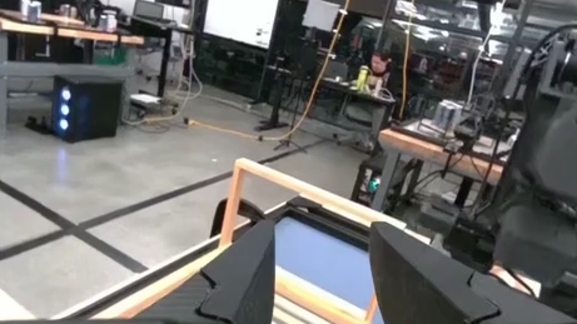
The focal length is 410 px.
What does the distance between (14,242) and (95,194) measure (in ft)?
2.025

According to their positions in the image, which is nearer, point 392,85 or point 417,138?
point 417,138

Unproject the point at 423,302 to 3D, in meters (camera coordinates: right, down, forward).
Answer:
(0.024, 0.025, 0.073)

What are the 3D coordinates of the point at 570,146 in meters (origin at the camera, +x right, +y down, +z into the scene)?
(0.208, -0.011, 0.298)

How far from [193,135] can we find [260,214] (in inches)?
129.54

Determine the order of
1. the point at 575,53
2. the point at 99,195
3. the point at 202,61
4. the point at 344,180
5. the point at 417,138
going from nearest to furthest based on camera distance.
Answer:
1. the point at 575,53
2. the point at 417,138
3. the point at 99,195
4. the point at 344,180
5. the point at 202,61

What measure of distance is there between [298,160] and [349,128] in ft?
3.900

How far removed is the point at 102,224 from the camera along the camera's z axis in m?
2.118

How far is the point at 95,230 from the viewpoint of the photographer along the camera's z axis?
6.695 feet

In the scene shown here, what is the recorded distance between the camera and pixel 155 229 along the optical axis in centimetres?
217.9

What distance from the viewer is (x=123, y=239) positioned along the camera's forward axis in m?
2.025

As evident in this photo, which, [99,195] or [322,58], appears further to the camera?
[322,58]

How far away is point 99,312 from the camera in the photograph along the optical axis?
0.458 metres

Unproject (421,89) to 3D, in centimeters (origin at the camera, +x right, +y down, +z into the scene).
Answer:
(139.4, -76.2, 428.1)

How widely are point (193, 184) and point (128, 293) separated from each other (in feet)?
7.836

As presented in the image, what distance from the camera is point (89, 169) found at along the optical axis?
2719 mm

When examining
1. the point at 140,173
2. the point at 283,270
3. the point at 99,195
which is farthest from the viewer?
the point at 140,173

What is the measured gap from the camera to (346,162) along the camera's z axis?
4.198 meters

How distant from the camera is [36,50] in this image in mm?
3040

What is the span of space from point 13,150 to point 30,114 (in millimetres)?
793

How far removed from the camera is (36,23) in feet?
8.517

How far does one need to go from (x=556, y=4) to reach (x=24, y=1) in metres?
4.782

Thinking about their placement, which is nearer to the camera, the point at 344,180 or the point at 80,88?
the point at 80,88
